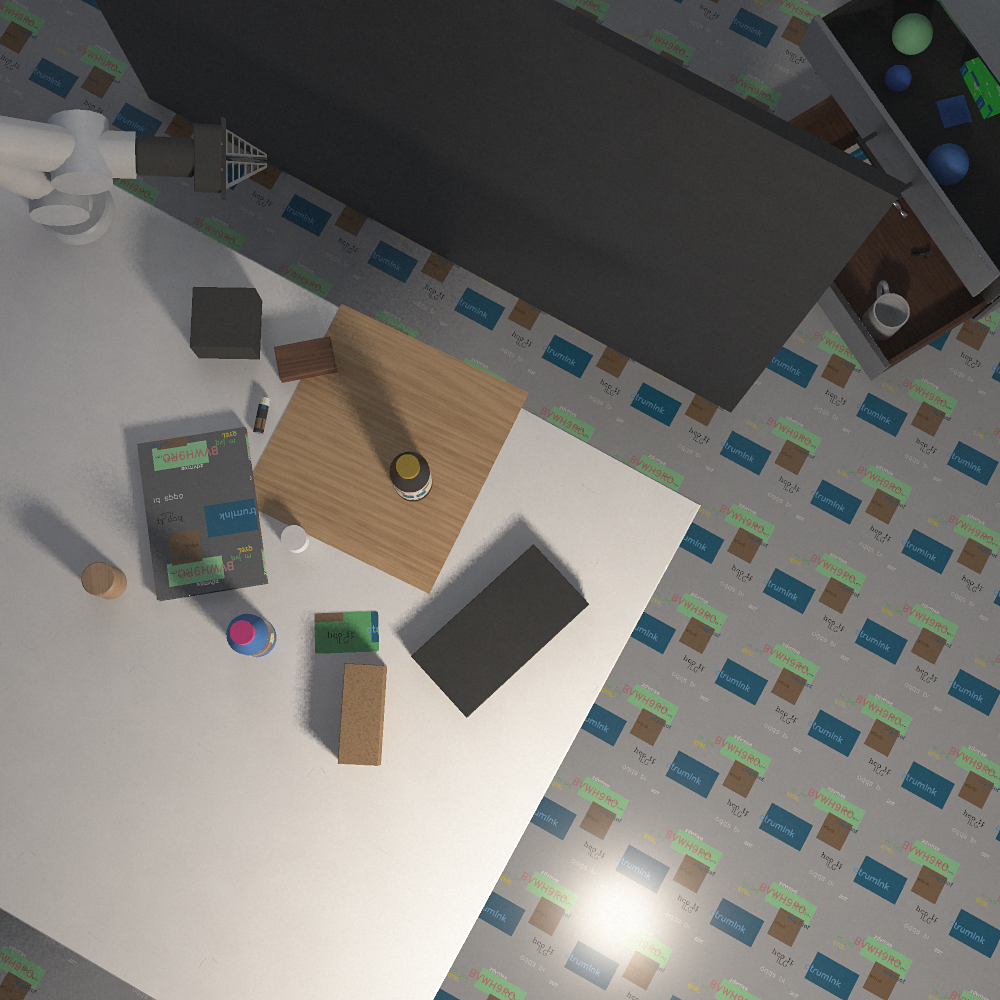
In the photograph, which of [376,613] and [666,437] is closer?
[376,613]

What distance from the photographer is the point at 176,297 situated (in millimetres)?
1971

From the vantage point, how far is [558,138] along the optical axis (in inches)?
77.52

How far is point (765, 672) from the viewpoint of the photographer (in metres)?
2.68

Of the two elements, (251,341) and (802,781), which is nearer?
(251,341)

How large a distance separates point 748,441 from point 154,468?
49.85 inches

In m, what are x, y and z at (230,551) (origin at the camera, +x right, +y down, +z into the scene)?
(-0.363, 0.069, 1.901)

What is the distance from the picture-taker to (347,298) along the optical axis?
2.79 m

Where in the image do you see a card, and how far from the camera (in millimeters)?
(346, 632), 1900 millimeters

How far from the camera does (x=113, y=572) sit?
6.063 feet

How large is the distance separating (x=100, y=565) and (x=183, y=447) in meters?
0.20

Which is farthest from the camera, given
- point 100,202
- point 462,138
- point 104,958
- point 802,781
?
point 802,781

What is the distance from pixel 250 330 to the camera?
190.1 cm

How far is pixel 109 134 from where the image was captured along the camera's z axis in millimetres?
1824

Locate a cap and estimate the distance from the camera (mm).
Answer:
(295, 539), 1889 mm

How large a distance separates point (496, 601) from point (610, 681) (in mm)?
852

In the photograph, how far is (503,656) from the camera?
1867 mm

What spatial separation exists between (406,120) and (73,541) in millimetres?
835

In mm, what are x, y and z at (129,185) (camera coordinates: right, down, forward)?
(-740, -628, 2822)
